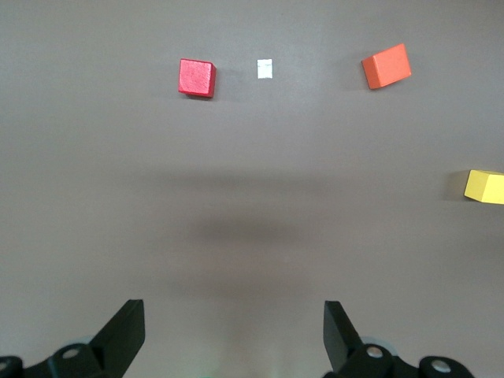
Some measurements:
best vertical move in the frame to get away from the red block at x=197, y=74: down
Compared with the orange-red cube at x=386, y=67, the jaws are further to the left in the image.
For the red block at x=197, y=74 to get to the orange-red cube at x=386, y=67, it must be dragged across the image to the right.
